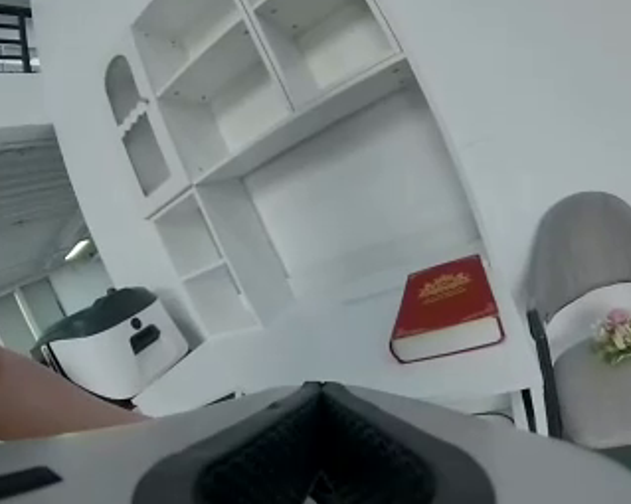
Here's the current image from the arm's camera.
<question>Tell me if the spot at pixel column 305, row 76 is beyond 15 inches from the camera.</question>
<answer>Yes.</answer>
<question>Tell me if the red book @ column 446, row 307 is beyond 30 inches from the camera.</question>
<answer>No.</answer>
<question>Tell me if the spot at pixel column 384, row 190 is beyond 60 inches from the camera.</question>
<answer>No.</answer>
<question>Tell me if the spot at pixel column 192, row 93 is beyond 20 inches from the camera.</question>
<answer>Yes.</answer>
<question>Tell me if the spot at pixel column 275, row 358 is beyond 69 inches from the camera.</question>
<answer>No.</answer>
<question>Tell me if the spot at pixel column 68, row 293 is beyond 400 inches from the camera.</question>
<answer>No.</answer>
